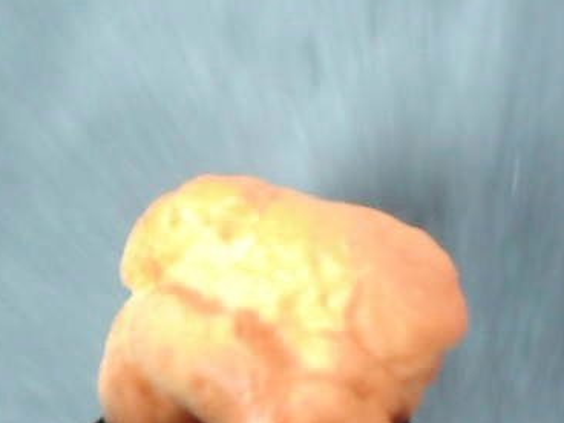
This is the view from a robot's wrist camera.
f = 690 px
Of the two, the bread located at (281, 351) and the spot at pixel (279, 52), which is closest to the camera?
bread located at (281, 351)
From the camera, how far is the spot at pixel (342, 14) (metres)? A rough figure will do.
0.20
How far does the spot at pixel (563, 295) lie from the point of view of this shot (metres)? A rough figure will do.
0.18
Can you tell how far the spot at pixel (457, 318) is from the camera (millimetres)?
97
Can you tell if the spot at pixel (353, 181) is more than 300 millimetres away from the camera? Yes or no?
no
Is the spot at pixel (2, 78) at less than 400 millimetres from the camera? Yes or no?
yes
